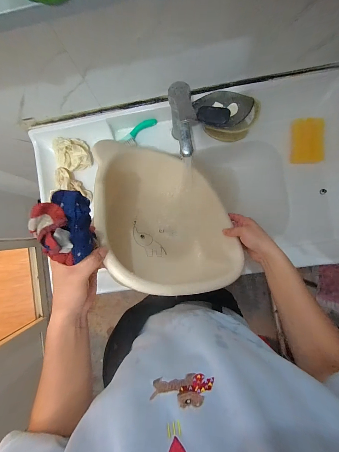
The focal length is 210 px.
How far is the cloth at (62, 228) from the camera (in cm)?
27.3
